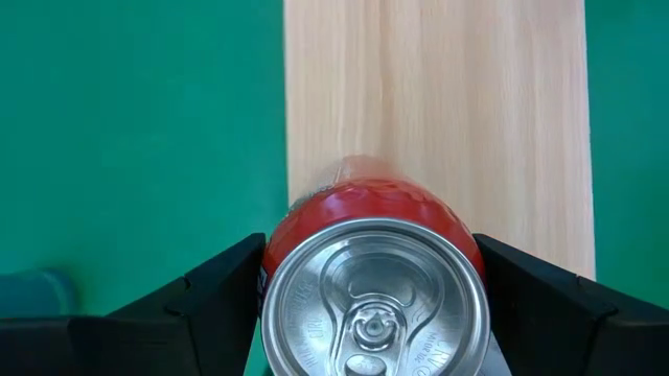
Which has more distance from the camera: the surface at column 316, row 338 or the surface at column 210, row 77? the surface at column 210, row 77
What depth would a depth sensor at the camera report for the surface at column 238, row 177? 10.8 in
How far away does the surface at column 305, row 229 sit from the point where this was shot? 3.5 in
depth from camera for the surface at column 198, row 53 10.8 in
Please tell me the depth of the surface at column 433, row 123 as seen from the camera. 9.4 in
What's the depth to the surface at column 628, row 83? 11.0 in
